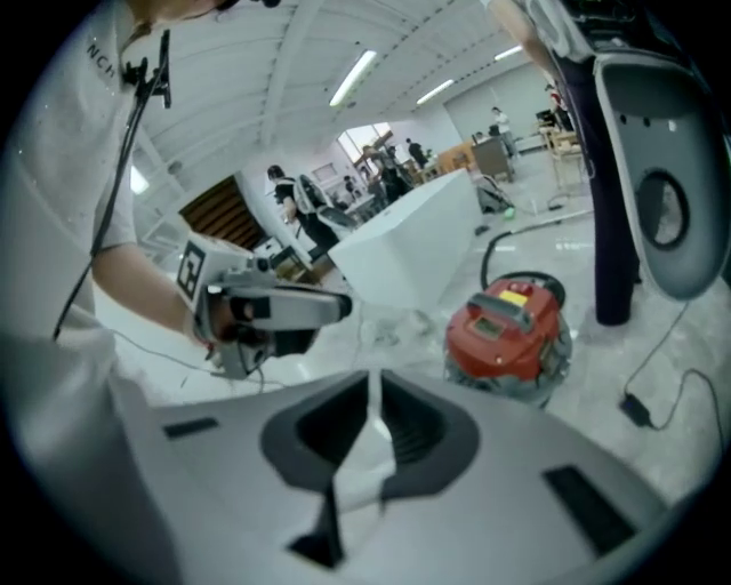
**Question:** Next, the distance between point [318, 261] and point [218, 313]. (Unit: mm) Answer in JSON.
**Answer:** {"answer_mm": 3535}

**Question:** How much distance separates the camera from point [472, 369]? (Unit: mm) Answer in JSON.
**Answer:** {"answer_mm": 284}

**Question:** Is it more than 1600 mm from the camera to point [318, 261]? Answer in JSON.
**Answer:** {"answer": true}

**Question:** Checking: how far is point [384, 270] from my camera right now? (Unit: mm) Answer in JSON.
**Answer:** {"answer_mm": 1040}

**Question:** From where this photo was taken, how far away is point [416, 264]? (Unit: mm) Answer in JSON.
**Answer:** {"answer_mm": 941}

**Question:** depth of point [272, 294]
(Unit: mm) Answer in JSON.
**Answer:** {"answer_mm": 132}

**Question:** Judging from the image, how far is point [472, 369] from point [384, 270]? (Unit: mm) Answer in JSON.
**Answer:** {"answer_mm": 808}

